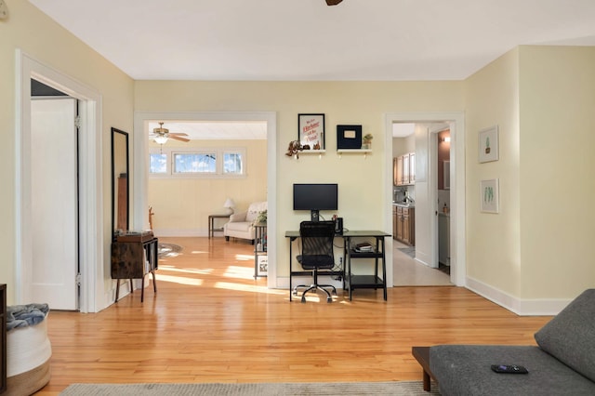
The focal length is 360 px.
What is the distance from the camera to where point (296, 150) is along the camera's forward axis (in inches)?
180

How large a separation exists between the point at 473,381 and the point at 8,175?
10.5ft

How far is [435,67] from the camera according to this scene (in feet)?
13.9

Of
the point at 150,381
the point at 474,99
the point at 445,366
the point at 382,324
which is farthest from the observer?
the point at 474,99

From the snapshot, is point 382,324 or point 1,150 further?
point 382,324

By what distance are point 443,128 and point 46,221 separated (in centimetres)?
554

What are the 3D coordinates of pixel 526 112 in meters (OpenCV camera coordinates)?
(2.32, -0.86, 3.63)

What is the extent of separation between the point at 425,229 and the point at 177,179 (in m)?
6.63

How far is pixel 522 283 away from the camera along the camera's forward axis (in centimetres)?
363

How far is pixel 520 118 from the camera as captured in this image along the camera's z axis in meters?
3.63

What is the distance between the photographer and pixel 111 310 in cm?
383

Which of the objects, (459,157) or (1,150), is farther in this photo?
(459,157)

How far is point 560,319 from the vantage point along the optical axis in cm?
197

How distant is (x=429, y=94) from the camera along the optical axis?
15.4ft

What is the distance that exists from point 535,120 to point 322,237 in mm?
2521

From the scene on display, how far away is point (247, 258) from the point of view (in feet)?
21.8

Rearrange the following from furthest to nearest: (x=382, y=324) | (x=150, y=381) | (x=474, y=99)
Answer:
(x=474, y=99) → (x=382, y=324) → (x=150, y=381)

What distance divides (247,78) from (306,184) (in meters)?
1.55

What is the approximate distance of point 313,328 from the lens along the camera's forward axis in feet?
10.8

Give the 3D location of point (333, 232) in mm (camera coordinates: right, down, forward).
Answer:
(403, 393, 4039)

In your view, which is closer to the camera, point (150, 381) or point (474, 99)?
point (150, 381)

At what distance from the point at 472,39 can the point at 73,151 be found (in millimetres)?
4135

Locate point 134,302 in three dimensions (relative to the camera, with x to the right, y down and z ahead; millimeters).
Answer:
(-1879, 1205, 4129)
